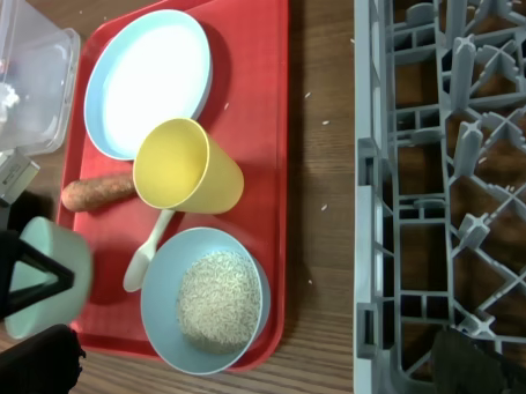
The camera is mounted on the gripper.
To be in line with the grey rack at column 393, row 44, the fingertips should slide 5 inches to the right.
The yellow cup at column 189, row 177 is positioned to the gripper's left.
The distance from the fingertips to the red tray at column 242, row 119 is 12 inches.
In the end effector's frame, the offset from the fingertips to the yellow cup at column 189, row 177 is 2 inches to the left, 2 inches down and 10 inches forward.
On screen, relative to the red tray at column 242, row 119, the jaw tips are lower.
